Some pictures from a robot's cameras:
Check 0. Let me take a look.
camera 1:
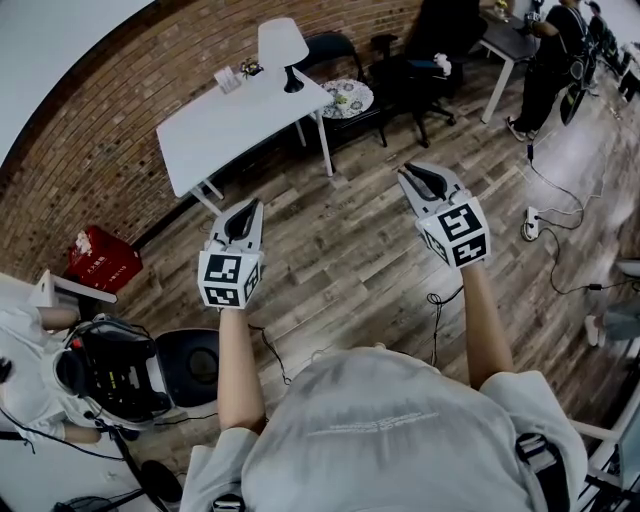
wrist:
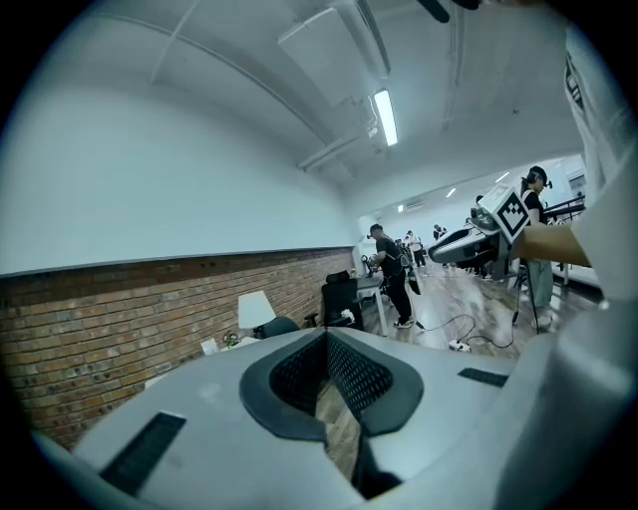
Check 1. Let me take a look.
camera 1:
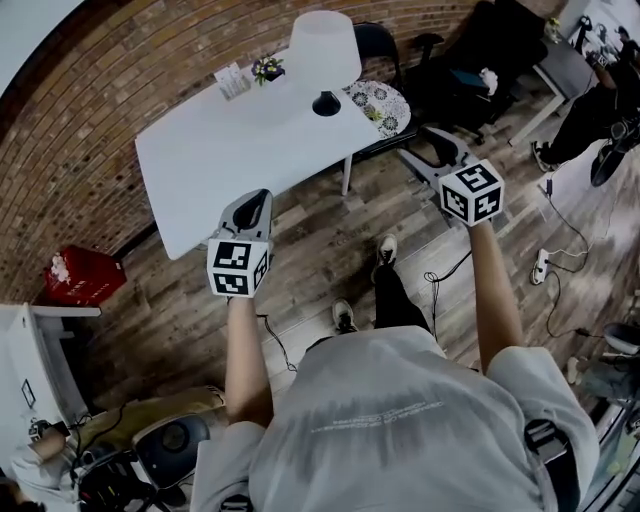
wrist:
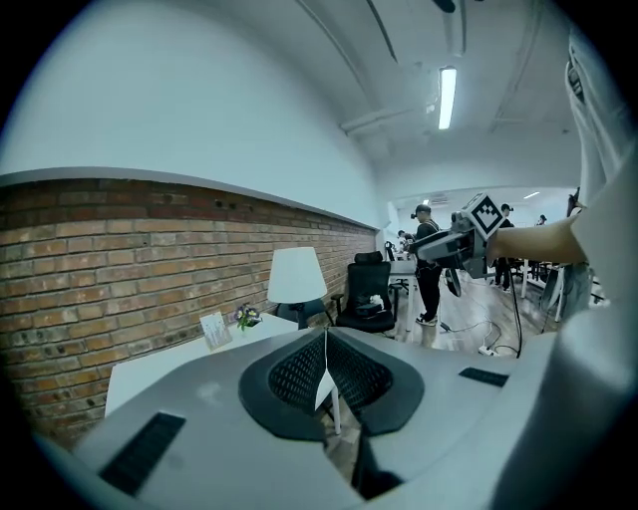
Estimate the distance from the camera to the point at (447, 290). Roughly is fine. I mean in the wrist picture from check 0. 242 centimetres
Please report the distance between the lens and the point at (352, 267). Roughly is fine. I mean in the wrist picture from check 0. 336 centimetres
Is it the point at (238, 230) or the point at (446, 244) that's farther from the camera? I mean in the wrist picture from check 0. the point at (238, 230)
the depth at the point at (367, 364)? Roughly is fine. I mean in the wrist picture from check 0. 6 centimetres
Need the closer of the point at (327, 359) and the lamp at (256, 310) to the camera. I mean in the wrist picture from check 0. the point at (327, 359)
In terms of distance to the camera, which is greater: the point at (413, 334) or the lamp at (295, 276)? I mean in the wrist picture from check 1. the point at (413, 334)
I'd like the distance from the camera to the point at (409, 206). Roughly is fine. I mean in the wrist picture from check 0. 448 centimetres
